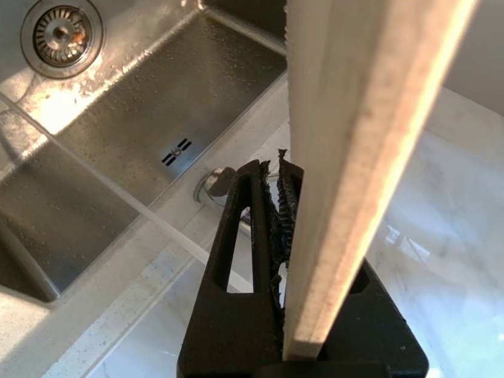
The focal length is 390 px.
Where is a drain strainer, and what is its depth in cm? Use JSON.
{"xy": [63, 24], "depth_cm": 50.7}
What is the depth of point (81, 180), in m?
0.55
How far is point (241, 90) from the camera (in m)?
0.60
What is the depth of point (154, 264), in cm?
57.7
